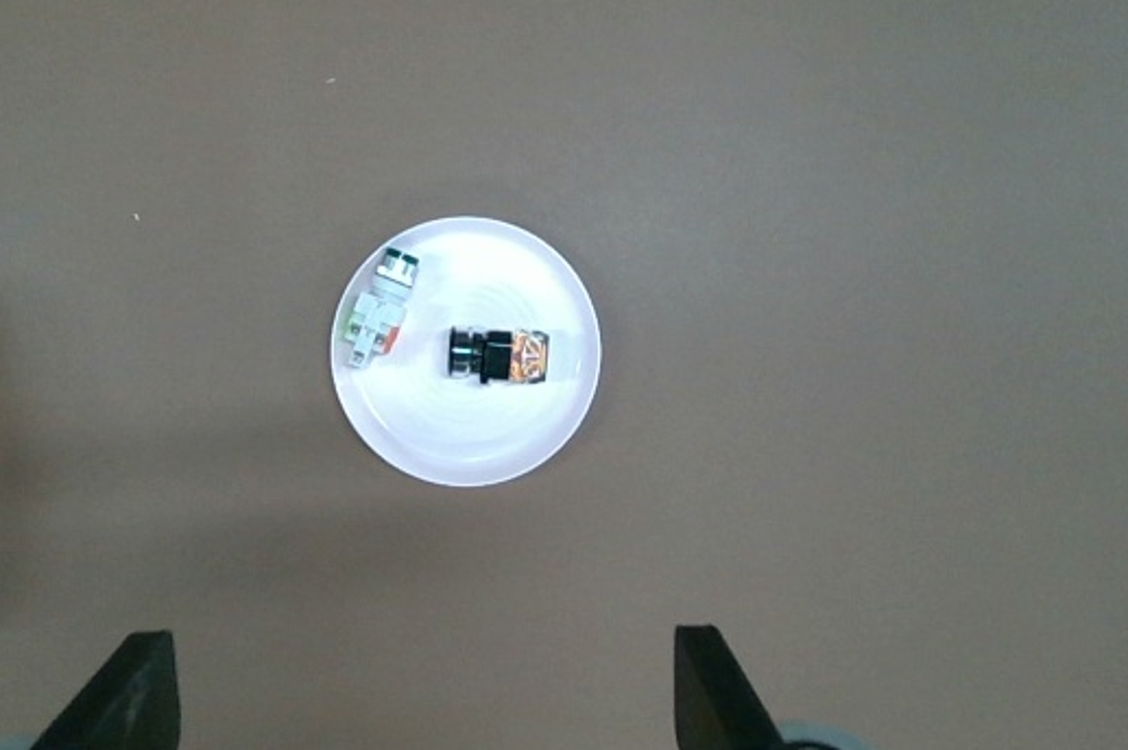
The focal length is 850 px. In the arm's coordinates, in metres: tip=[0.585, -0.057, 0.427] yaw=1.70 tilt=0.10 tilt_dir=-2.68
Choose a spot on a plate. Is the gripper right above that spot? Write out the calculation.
Plate: pixel (444, 430)
Where the gripper would land: (481, 411)
Gap right in the image ≈ -0.026 m
Gap up in the image ≈ -0.013 m
Image right, in the arm's axes = (cos(yaw), sin(yaw)) = (cos(1.70), sin(1.70)) = (-0.129, 0.992)
Image up, in the arm's axes = (-sin(yaw), cos(yaw)) = (-0.992, -0.129)
Move = gap right × image right + gap up × image up = -0.026 × (-0.129, 0.992) + (-0.013) × (-0.992, -0.129) = (0.016, -0.024) m
New position = tip + move = (0.585, -0.057) + (0.016, -0.024) = (0.601, -0.081) m
Distance to move = √(0.016² + (-0.024)²) = 0.029 m
Lined up (within 0.02 m)? 0.029 ≥ 0.02, so no
